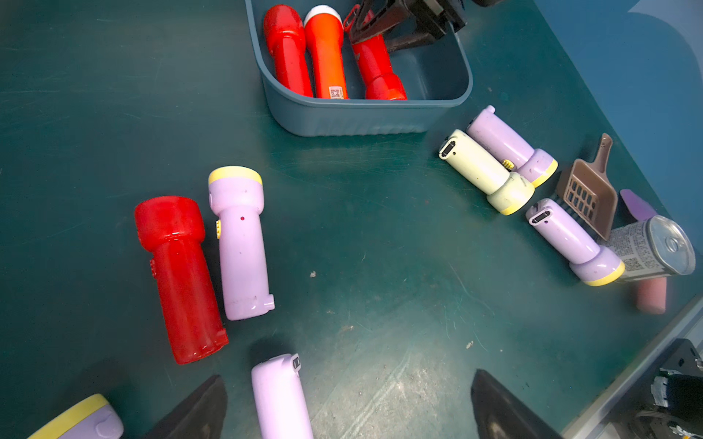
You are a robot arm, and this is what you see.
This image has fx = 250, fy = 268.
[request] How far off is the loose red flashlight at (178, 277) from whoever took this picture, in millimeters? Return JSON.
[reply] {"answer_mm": 180}
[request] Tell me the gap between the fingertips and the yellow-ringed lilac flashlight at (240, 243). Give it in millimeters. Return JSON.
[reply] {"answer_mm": 138}
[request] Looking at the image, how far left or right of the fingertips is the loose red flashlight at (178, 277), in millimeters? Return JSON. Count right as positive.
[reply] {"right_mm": -124}
